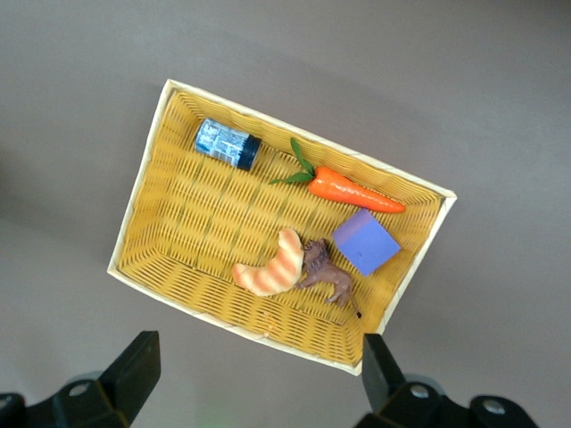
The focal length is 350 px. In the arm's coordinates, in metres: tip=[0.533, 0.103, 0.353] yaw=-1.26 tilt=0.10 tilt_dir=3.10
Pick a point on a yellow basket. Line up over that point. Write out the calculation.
Yellow basket: pixel (201, 214)
Where the gripper would land: (286, 205)
Gap right in the picture: about -0.128 m
Gap up in the picture: about -0.013 m
Picture right, in the arm's axes = (cos(yaw), sin(yaw)) = (cos(-1.26), sin(-1.26)) = (0.306, -0.952)
Picture up, in the arm's axes = (-sin(yaw), cos(yaw)) = (0.952, 0.306)
Move = gap right * picture right + gap up * picture up = -0.128 * (0.306, -0.952) + (-0.013) * (0.952, 0.306) = (-0.052, 0.118) m
New position = tip + move = (0.533, 0.103) + (-0.052, 0.118) = (0.481, 0.221) m
Distance to move = sqrt((-0.052)^2 + 0.118^2) = 0.129 m
Lined up before the move (within 0.02 m)? 0.129 >= 0.02, so no
